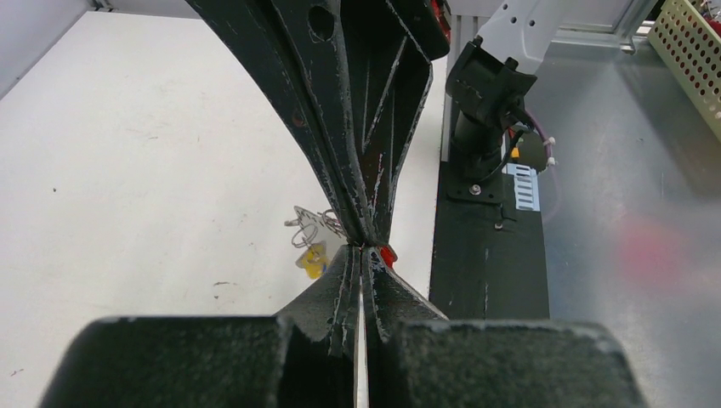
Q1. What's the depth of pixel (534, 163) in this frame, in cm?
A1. 48.2

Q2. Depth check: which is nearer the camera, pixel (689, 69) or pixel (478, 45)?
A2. pixel (478, 45)

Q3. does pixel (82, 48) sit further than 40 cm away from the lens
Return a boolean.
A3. True

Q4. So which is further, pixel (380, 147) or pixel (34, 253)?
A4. pixel (34, 253)

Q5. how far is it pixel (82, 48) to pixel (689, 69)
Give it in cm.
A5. 95.2

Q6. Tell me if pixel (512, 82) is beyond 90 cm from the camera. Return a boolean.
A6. False

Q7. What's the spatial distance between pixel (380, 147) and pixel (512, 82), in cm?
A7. 30.0

